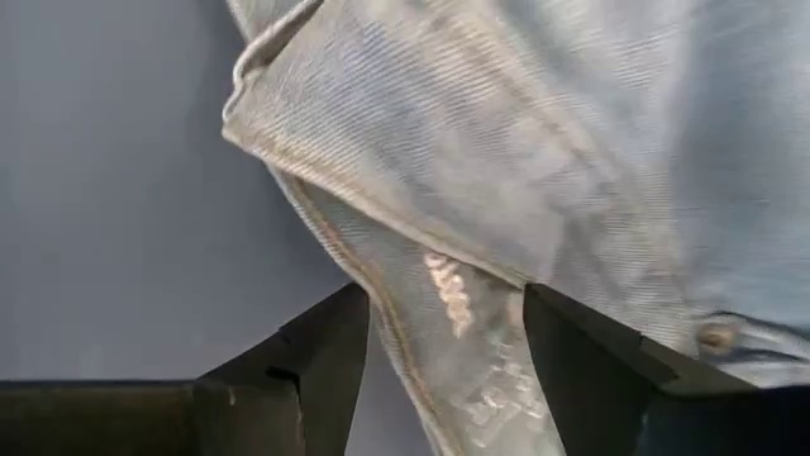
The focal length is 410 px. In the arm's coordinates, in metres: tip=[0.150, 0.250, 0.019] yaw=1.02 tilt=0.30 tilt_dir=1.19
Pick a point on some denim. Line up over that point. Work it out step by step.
Denim: pixel (620, 114)
Spot straight below the gripper: (434, 285)
Gap right in the picture ≈ 0.057 m
Gap up in the picture ≈ 0.047 m
Picture right, in the arm's axes = (cos(yaw), sin(yaw)) = (cos(1.02), sin(1.02)) = (0.523, 0.852)
Picture up, in the arm's axes = (-sin(yaw), cos(yaw)) = (-0.852, 0.523)
Move = gap right × picture right + gap up × picture up = 0.057 × (0.523, 0.852) + 0.047 × (-0.852, 0.523) = (-0.010, 0.073) m
Target = tip + move = (0.150, 0.250) + (-0.010, 0.073) = (0.140, 0.323) m
Length of the move = √((-0.010)² + 0.073²) = 0.074 m
Lined up to begin with (within 0.02 m)? 0.074 ≥ 0.02, so no
